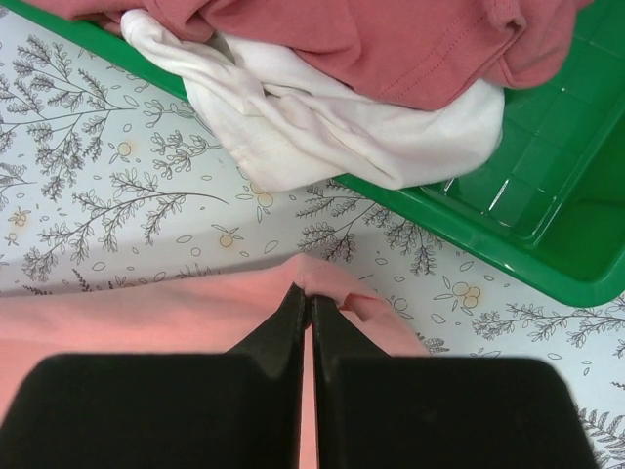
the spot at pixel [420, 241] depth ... 9 in.
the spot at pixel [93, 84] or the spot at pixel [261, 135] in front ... The spot at pixel [261, 135].
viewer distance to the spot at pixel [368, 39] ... 7 in.
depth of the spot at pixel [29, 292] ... 11 in.
